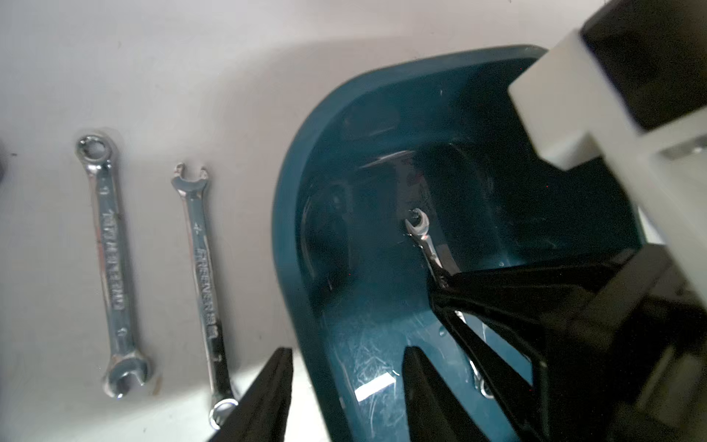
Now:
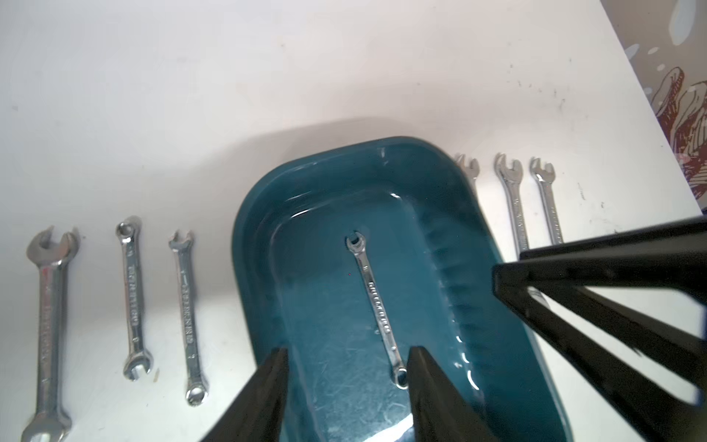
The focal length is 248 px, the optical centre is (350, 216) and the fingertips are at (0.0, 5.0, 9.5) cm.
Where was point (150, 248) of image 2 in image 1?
[137, 186]
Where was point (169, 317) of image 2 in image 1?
[175, 299]
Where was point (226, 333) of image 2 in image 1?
[263, 322]
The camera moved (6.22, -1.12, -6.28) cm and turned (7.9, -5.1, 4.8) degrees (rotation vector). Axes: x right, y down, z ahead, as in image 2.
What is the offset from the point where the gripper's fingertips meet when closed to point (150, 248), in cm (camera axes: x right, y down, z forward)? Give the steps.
Match in image 1: (137, 186)
Lens distortion: small
Corrected for the turn = (137, 186) rotated by (-7.9, 5.1, -4.8) degrees = (173, 237)
Disparity in x = 173 - 150 = 23 px
Pixels from centre = 173 - 350 = -177 px
Depth = (focal length * move right - pixels from centre * move ahead) / disparity = (248 * 6.22 - (-177) * (-6.28)) / 23 = (1542.56 - 1111.56) / 23 = 431 / 23 = 18.7 cm
Right of the camera: about -15.2 cm
Down from the camera: about 2.3 cm
From the fingertips = (right, down, depth) - fingertips = (-15.2, 2.3, 18.7) - (0.0, 5.0, 9.5) = (-15.2, -2.7, 9.2) cm
If I closed now, would that point be between the fingertips? no
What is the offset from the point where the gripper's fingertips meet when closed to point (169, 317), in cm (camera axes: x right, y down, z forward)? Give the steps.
Match in image 1: (175, 299)
Lens distortion: small
Corrected for the turn = (175, 299) rotated by (-7.9, 5.1, -4.8) degrees = (206, 347)
Disparity in x = 206 - 169 = 37 px
Pixels from centre = 206 - 350 = -144 px
Depth = (focal length * move right - pixels from centre * move ahead) / disparity = (248 * 6.22 - (-144) * (-6.28)) / 37 = (1542.56 - 904.32) / 37 = 638.24 / 37 = 17.2 cm
Right of the camera: about -12.6 cm
Down from the camera: about 6.6 cm
From the fingertips = (right, down, depth) - fingertips = (-12.6, 6.6, 17.2) - (0.0, 5.0, 9.5) = (-12.6, 1.6, 7.7) cm
If I closed now, would that point be between the fingertips? no
